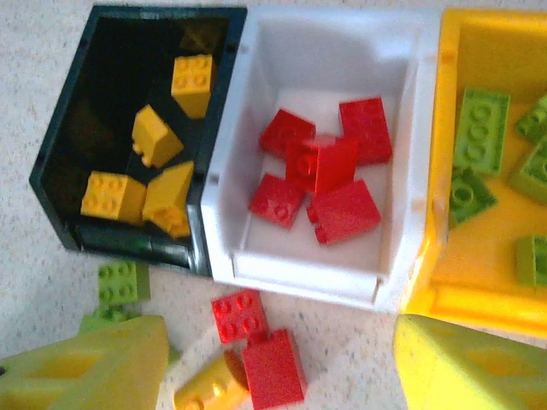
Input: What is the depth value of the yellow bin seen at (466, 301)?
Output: Depth: 18.7 cm.
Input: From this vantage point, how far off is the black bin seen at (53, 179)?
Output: The depth is 22.3 cm.
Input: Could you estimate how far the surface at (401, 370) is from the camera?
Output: About 8.9 cm from the camera.
